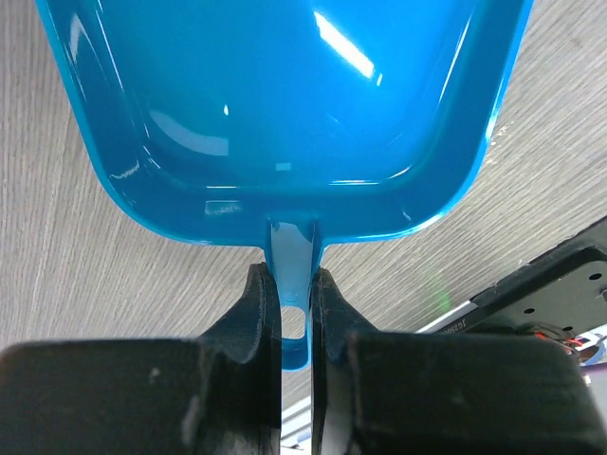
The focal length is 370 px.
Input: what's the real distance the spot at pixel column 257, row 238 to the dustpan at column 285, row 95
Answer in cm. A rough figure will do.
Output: 5 cm
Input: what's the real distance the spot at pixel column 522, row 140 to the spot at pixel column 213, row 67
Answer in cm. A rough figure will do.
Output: 12 cm
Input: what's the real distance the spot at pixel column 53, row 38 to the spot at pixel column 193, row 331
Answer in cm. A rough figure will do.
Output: 21 cm
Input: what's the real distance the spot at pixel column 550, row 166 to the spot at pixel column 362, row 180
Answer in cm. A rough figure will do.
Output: 9 cm
